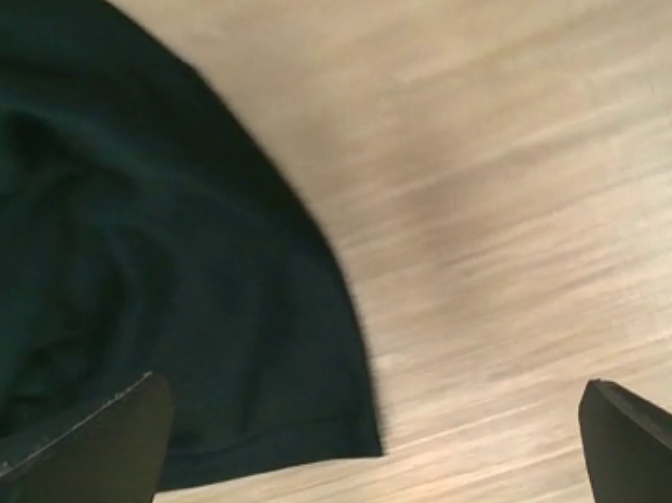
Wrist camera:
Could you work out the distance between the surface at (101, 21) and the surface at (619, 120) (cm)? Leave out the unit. 17.8
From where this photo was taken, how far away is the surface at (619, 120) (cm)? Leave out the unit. 23.3
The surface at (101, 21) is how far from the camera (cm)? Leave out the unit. 25.9
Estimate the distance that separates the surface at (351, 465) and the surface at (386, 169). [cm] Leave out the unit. 11.2
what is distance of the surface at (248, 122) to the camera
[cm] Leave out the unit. 25.7
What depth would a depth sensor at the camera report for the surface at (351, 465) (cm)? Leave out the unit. 26.9
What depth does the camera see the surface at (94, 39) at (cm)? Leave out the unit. 25.9
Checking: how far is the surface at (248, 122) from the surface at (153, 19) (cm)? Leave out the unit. 4.8
